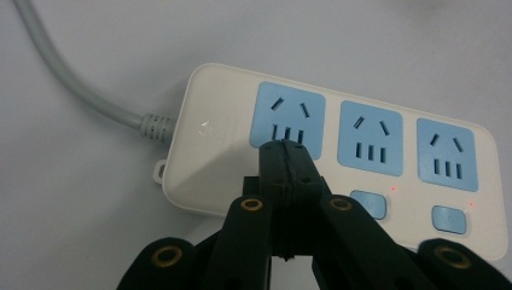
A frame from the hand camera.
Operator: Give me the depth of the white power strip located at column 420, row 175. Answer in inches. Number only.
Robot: 5.0
